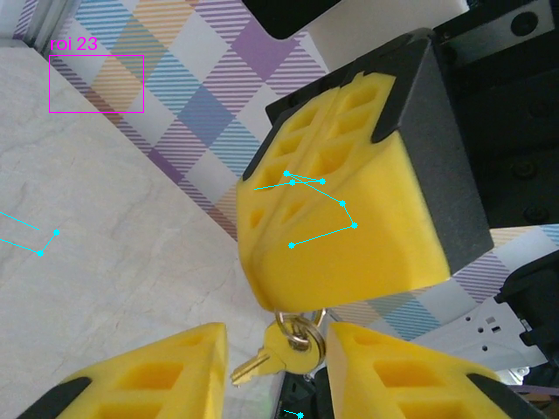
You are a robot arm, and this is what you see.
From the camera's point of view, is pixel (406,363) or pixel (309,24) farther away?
pixel (309,24)
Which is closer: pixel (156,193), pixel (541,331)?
pixel (541,331)
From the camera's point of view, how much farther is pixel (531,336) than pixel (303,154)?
approx. 0.242 m
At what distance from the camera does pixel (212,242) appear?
approx. 0.642 m
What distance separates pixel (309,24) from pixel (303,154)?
approx. 0.065 m
